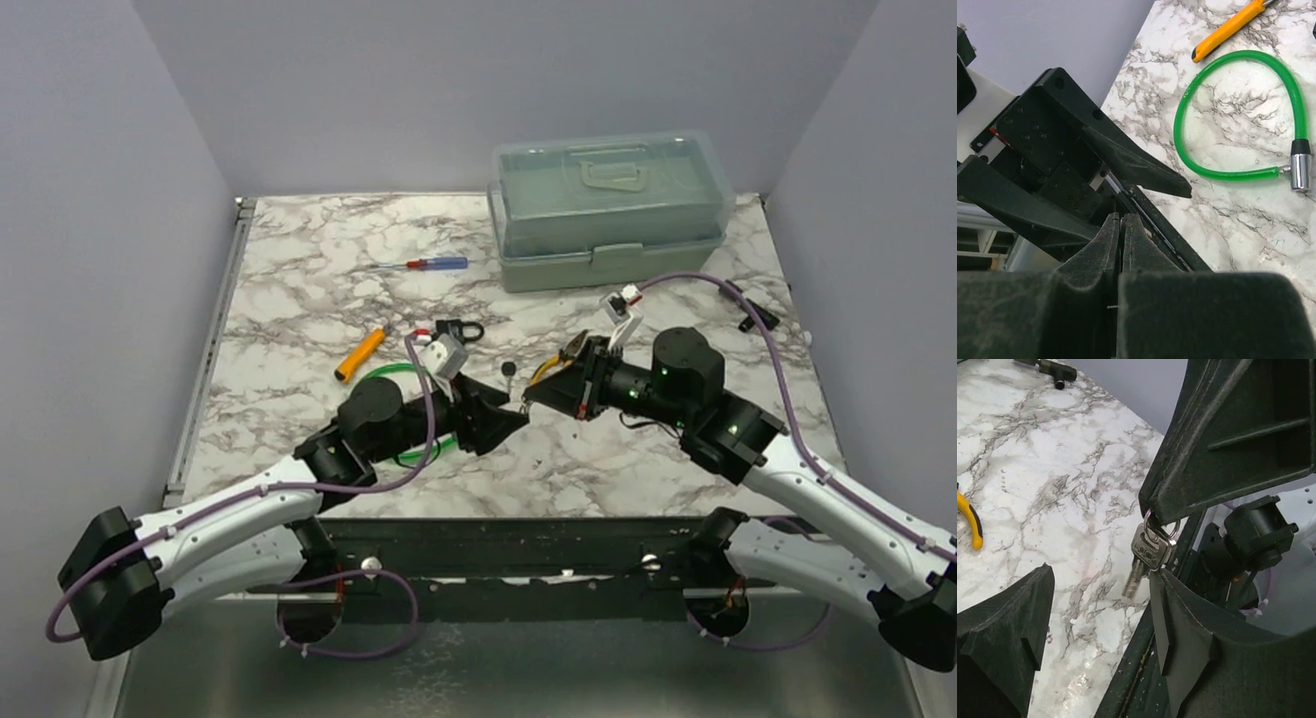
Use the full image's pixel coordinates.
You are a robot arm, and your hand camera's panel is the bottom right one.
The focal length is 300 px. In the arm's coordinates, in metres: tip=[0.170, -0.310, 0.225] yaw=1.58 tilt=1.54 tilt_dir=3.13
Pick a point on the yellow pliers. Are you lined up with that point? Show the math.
Yellow pliers: at (961, 505)
Going straight down, the gripper lands at: (1020, 674)
Gap right in the image ≈ -0.103 m
Gap up in the image ≈ 0.171 m
Image right, in the arm's axes = (cos(yaw), sin(yaw)) = (cos(1.58), sin(1.58)) = (-0.009, 1.000)
Image up, in the arm's axes = (-sin(yaw), cos(yaw)) = (-1.000, -0.009)
Move = gap right × image right + gap up × image up = -0.103 × (-0.009, 1.000) + 0.171 × (-1.000, -0.009) = (-0.170, -0.105) m
Goal = tip + move = (0.170, -0.310) + (-0.170, -0.105) = (0.000, -0.415) m
Distance to move = √((-0.170)² + (-0.105)²) = 0.200 m
Lined up (within 0.02 m)? 0.200 ≥ 0.02, so no
